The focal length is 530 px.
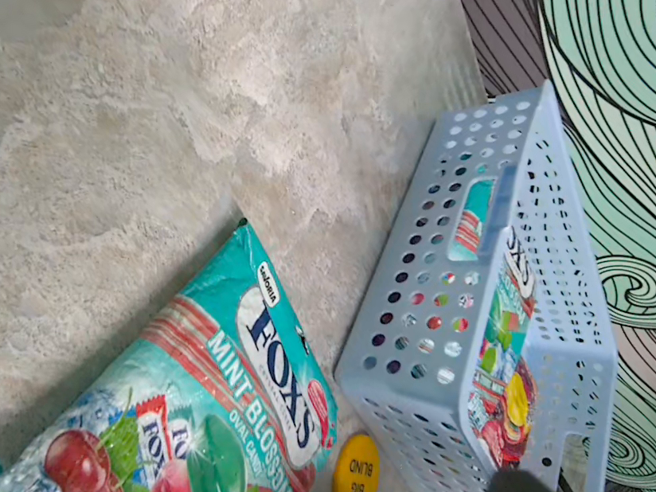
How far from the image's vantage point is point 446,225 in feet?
1.223

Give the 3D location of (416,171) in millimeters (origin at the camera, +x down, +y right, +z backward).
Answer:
(-54, 63, -421)

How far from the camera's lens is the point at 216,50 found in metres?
0.250

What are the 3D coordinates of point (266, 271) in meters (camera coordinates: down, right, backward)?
(0.012, -0.033, -0.272)

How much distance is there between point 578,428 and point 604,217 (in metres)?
0.221

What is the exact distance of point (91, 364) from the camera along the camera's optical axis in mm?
201

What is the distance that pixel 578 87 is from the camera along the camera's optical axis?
56.8 cm

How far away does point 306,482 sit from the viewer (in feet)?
0.954

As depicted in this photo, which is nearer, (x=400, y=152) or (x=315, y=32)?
(x=315, y=32)

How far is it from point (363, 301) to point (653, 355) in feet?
1.904

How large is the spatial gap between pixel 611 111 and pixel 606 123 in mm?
15

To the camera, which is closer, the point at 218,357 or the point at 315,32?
the point at 218,357

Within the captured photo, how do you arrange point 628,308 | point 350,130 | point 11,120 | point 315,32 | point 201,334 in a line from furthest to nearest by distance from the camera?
1. point 628,308
2. point 350,130
3. point 315,32
4. point 201,334
5. point 11,120

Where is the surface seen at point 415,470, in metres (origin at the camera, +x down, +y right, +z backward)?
(0.138, 0.053, -0.389)

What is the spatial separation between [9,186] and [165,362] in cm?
8.7

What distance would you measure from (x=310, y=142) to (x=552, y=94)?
21.1cm

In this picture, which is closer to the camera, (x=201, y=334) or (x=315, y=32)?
(x=201, y=334)

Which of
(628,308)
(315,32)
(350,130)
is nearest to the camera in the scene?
(315,32)

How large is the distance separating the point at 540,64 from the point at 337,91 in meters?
0.310

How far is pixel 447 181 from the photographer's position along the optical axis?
1.312ft

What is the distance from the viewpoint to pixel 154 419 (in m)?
0.201

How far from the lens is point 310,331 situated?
1.054 ft

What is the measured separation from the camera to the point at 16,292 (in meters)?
0.174
